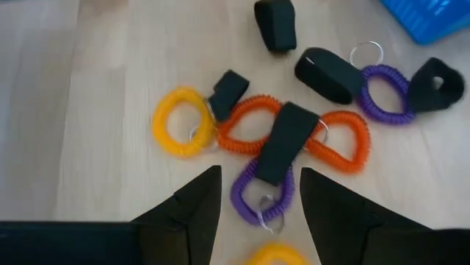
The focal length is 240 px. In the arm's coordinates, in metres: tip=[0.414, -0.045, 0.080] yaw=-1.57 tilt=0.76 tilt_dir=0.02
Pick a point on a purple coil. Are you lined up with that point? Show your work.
Purple coil: pixel (262, 193)
Where the gripper would land if it went straight down: (252, 205)
Offset right in the picture: about 0.008 m
Offset up in the picture: about 0.010 m
Picture right, in the arm's axes = (cos(yaw), sin(yaw)) = (cos(-1.57), sin(-1.57)) = (0.001, -1.000)
Picture up, in the arm's axes = (-sin(yaw), cos(yaw)) = (1.000, 0.001)
Move = offset right * picture right + offset up * picture up = 0.008 * (0.001, -1.000) + 0.010 * (1.000, 0.001) = (0.010, -0.008) m
Target = tip + move = (0.414, -0.045) + (0.010, -0.008) = (0.424, -0.053) m
Length of the move = sqrt(0.010^2 + (-0.008)^2) = 0.013 m
Lined up (within 0.02 m)? 0.013 < 0.02, so yes
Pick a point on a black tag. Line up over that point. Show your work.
Black tag: pixel (283, 142)
Where the gripper would land if it went straight down: (252, 205)
Offset right in the picture: about 0.024 m
Offset up in the picture: about 0.042 m
Picture right, in the arm's axes = (cos(yaw), sin(yaw)) = (cos(-1.57), sin(-1.57)) = (0.001, -1.000)
Picture up, in the arm's axes = (-sin(yaw), cos(yaw)) = (1.000, 0.001)
Move = offset right * picture right + offset up * picture up = 0.024 * (0.001, -1.000) + 0.042 * (1.000, 0.001) = (0.042, -0.024) m
Target = tip + move = (0.414, -0.045) + (0.042, -0.024) = (0.456, -0.069) m
Length of the move = sqrt(0.042^2 + (-0.024)^2) = 0.048 m
Lined up before moving (within 0.02 m)? 0.048 >= 0.02, so no
